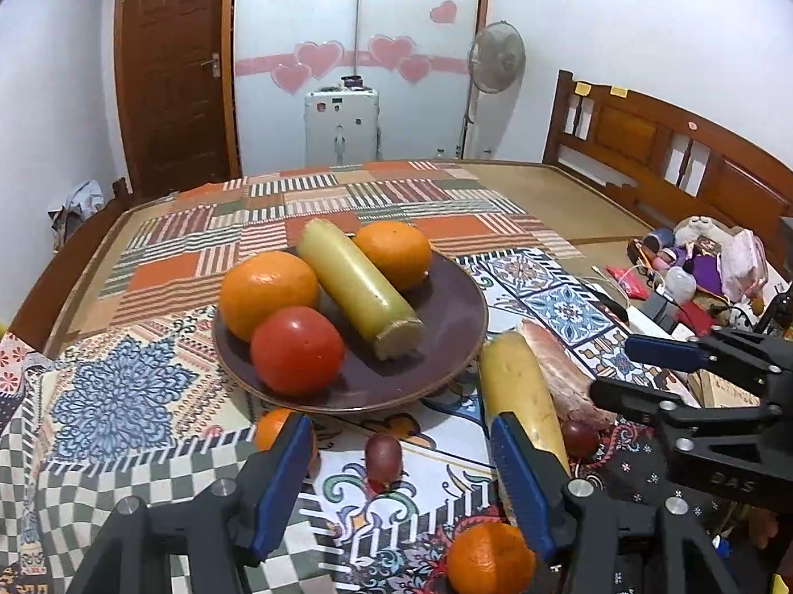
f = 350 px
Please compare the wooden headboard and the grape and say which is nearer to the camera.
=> the grape
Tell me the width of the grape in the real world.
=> about 0.7in
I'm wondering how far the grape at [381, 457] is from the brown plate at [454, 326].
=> about 4.4in
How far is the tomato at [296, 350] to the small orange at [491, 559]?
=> about 5.1in
